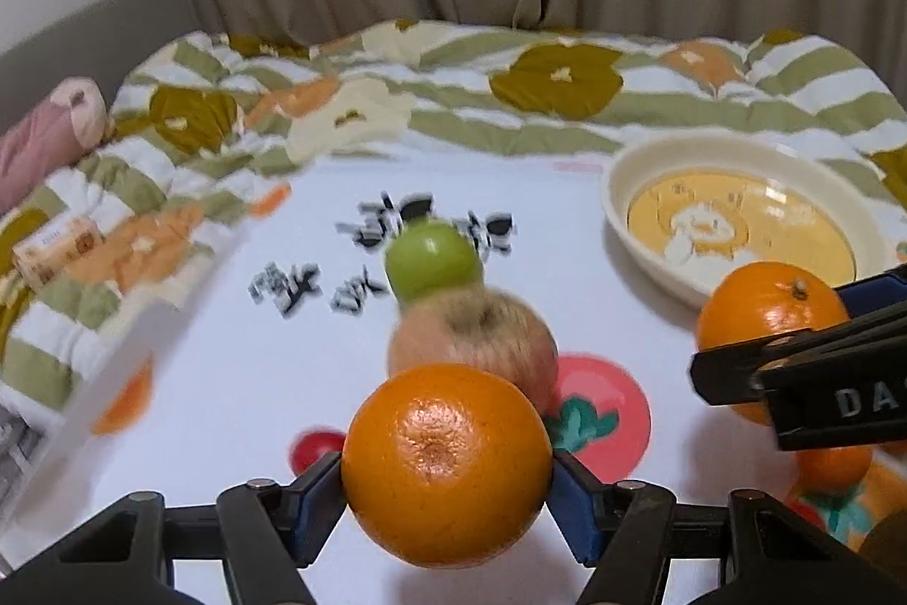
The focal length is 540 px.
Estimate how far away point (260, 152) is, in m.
0.92
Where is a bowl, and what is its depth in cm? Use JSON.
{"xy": [709, 204], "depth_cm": 33.7}
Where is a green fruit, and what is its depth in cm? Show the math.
Position in the image: (428, 257)
Edge pixels: (386, 268), (472, 244)
Apparent span = √((472 - 386)² + (268 - 244)²) = 89 px
Physical span ≈ 4.8 cm
Depth = focal length · physical span / apparent span = 540 · 4.8 / 89 = 29.1 cm
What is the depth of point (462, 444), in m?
0.12
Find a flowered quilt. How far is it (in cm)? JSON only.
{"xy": [220, 120], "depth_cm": 100.6}
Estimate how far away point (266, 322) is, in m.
0.33
